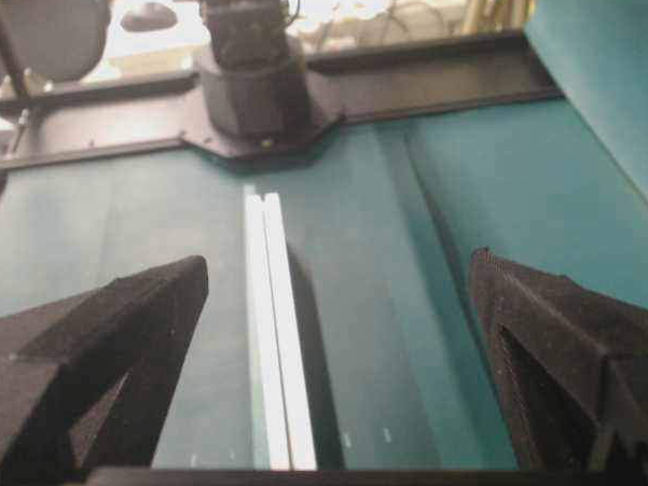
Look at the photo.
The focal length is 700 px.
The rail @ (x=274, y=333) is how far from the camera?
=> approx. 56.0 cm
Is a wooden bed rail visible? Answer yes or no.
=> no
